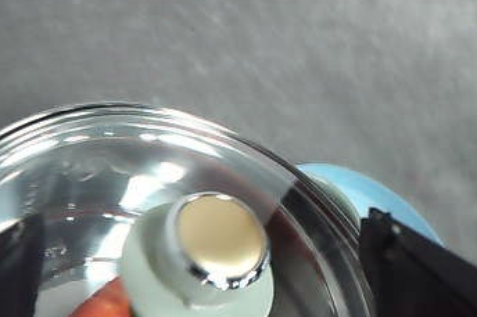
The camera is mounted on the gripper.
Figure out the three-component gripper-frame offset to the knob at pixel (203,270). left by 1 mm, down by 73 mm, forward by 89 mm
What distance along the pointing axis separates the jaws from the lid at pixel (168,241)? 98 mm
does the gripper need to shift left to line up with the lid at pixel (168,241) yes
Do the fingers need to come up or go down in the wrist cam's view to aim at the lid at pixel (168,241)? down
